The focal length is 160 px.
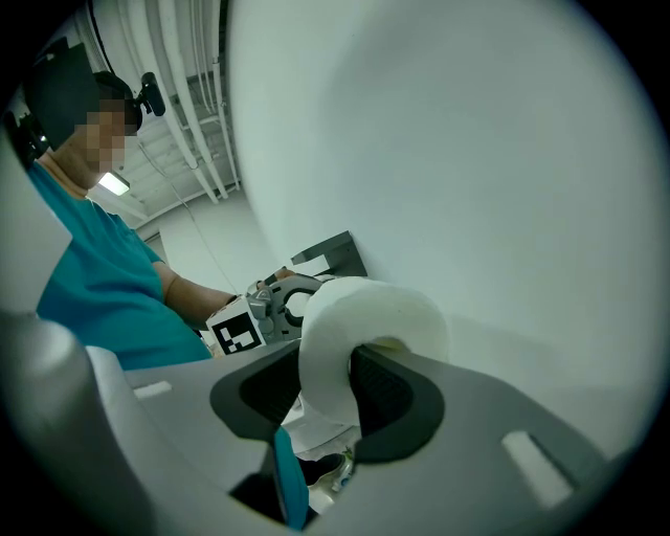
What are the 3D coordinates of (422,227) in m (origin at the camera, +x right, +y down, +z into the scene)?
(0.101, -0.044, 0.165)

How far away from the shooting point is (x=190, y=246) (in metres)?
1.862

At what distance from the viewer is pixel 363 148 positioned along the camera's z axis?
0.583 ft

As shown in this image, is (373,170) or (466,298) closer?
(466,298)

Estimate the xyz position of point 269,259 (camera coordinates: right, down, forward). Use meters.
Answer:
(-0.949, -0.100, 2.233)

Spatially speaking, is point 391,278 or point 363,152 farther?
point 391,278

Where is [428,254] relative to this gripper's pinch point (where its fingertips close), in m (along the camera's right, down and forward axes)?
(0.120, -0.066, 0.066)

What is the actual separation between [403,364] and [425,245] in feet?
0.486

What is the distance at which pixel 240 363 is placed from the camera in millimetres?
62

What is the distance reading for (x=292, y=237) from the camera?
697mm

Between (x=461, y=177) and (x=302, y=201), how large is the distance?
395 mm

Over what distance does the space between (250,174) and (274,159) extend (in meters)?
0.819

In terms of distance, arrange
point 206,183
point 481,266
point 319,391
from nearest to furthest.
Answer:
point 319,391, point 481,266, point 206,183

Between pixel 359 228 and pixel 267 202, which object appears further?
pixel 267 202

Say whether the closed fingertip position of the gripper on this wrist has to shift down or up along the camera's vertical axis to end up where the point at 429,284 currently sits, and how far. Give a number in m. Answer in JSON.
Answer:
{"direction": "up", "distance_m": 0.029}

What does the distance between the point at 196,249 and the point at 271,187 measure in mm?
2140

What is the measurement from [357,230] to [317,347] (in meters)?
0.221

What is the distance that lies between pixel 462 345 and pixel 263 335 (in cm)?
28.9

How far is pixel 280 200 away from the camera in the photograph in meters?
0.623

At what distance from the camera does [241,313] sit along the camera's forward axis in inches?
7.80

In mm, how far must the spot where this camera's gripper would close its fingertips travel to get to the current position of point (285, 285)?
157

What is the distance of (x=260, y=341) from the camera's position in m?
0.211

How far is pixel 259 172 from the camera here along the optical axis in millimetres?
765

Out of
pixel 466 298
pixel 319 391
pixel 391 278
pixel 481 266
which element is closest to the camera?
pixel 319 391

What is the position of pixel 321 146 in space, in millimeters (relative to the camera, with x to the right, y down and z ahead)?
(-21, -214, 242)

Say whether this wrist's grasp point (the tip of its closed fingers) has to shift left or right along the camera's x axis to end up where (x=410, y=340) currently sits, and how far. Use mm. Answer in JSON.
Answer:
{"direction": "right", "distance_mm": 57}

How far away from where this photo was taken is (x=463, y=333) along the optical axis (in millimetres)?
165
